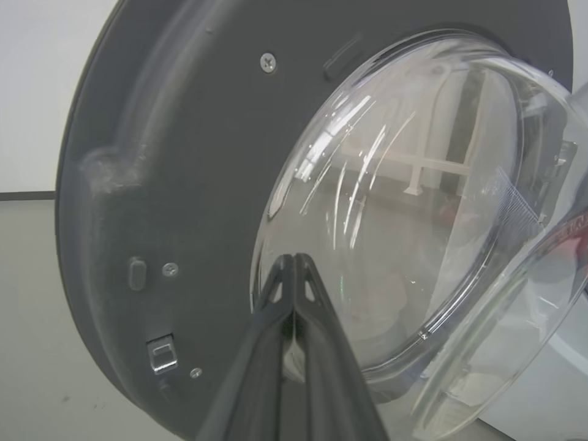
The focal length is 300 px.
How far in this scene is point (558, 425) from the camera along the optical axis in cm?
42.7

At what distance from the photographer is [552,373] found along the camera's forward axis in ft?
1.38

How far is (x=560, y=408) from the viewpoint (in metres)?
0.43

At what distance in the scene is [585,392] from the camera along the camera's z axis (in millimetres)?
397

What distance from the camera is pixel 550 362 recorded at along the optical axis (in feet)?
1.37

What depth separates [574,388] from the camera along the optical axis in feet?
1.33

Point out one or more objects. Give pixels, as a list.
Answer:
- washing machine door [176,184]
